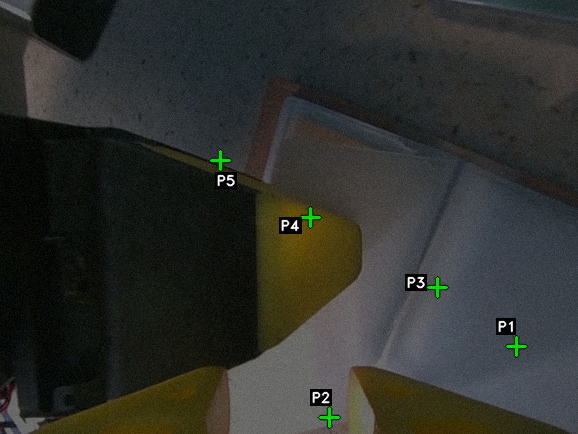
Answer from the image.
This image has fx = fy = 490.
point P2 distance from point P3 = 0.081 m
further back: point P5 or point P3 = point P5
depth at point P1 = 0.153 m
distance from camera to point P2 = 0.203 m
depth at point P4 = 0.110 m
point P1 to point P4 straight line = 0.089 m
